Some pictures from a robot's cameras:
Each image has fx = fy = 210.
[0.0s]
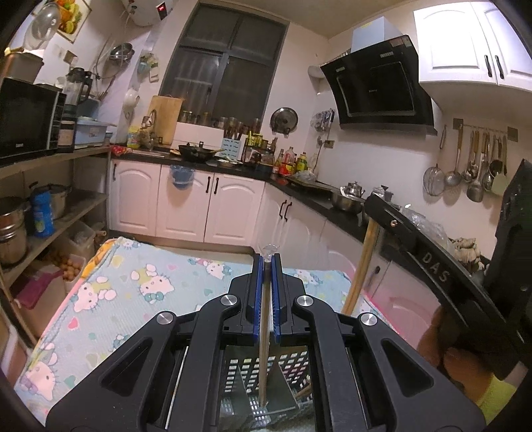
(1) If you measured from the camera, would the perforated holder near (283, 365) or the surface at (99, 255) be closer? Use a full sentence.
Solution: The perforated holder near (283, 365) and the surface at (99, 255) differ in depth, and the closer of them is the perforated holder near (283, 365).
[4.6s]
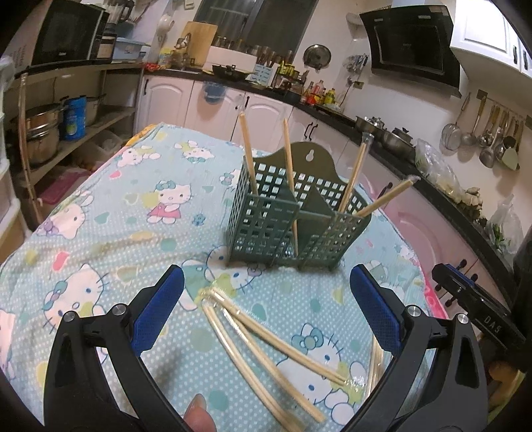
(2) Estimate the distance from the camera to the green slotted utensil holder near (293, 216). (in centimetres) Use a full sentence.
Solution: The green slotted utensil holder near (293, 216) lies at roughly 23cm from the camera.
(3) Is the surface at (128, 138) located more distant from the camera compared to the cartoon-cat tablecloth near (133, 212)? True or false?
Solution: True.
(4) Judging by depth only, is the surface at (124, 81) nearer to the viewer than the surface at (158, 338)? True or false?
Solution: False.
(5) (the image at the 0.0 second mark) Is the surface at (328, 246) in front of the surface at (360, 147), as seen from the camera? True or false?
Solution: True.
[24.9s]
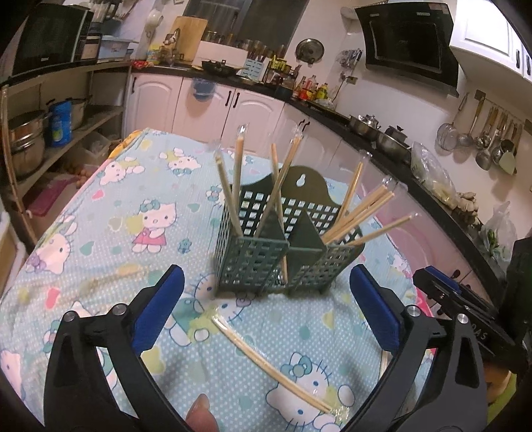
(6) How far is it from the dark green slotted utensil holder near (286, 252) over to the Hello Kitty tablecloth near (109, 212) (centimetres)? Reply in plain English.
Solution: Straight-line distance, the dark green slotted utensil holder near (286, 252) to the Hello Kitty tablecloth near (109, 212): 29cm.
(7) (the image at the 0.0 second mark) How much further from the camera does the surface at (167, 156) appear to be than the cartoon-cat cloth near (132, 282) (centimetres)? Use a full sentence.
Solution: How much farther the surface at (167, 156) is than the cartoon-cat cloth near (132, 282) from the camera: 103cm.
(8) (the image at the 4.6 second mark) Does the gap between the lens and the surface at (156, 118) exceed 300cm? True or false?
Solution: False.
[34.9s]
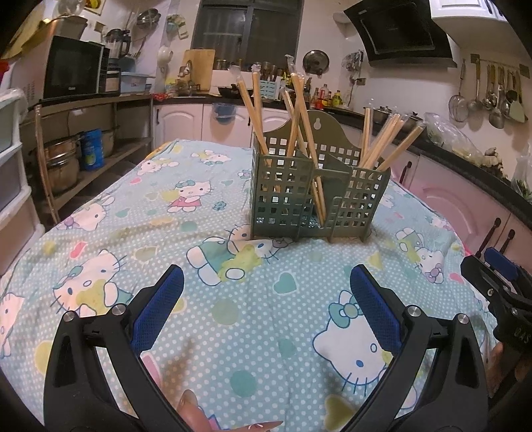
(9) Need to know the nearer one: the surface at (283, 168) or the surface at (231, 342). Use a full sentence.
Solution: The surface at (283, 168) and the surface at (231, 342) differ in depth, and the closer of them is the surface at (231, 342).
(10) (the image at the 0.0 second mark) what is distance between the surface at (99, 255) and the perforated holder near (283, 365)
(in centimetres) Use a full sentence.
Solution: The direct distance between the surface at (99, 255) and the perforated holder near (283, 365) works out to 49cm.
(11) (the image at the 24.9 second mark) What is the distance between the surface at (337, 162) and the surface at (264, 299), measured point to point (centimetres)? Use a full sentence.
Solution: The Euclidean distance from the surface at (337, 162) to the surface at (264, 299) measures 80cm.
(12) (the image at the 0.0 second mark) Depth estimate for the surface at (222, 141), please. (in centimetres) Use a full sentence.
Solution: Judging by eye, the surface at (222, 141) is 191cm from the camera.
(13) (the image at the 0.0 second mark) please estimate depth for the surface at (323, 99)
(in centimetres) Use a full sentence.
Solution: The surface at (323, 99) has a depth from the camera of 193cm.
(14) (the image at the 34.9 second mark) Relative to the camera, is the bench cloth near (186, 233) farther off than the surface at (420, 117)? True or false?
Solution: False.
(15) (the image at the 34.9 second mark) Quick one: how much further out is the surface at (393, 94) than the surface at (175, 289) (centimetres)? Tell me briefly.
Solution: Depth-wise, the surface at (393, 94) exceeds the surface at (175, 289) by 106cm.
